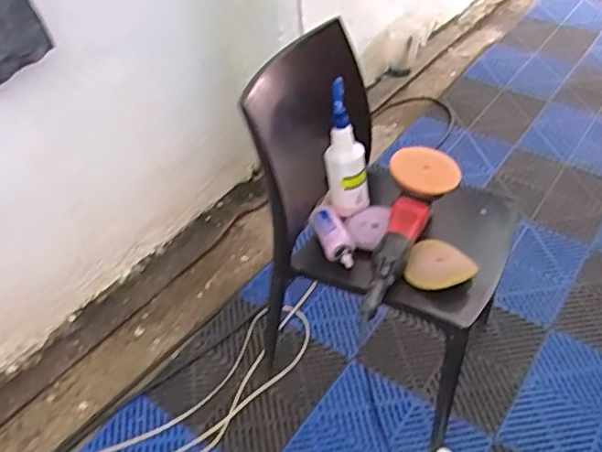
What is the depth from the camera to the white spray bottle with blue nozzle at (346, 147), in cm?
128.7
